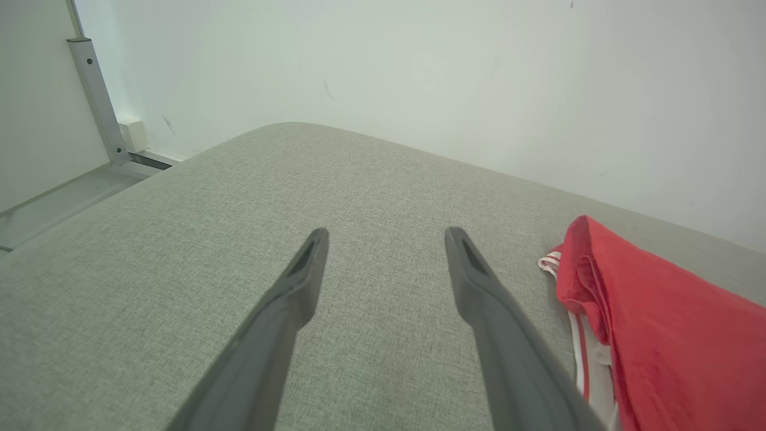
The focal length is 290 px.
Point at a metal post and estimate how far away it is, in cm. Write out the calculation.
Position in the image: (90, 90)
Endpoints: (78, 38), (120, 164)
Span in pixels = √((120 − 78)² + (164 − 38)²) = 133 px
Actual span ≈ 29.1 cm
Depth = focal length × actual span ÷ span in pixels = 290 × 29.1 ÷ 133 = 63.5 cm
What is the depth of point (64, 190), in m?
0.663
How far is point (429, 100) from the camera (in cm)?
57.5
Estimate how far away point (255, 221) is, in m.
0.255
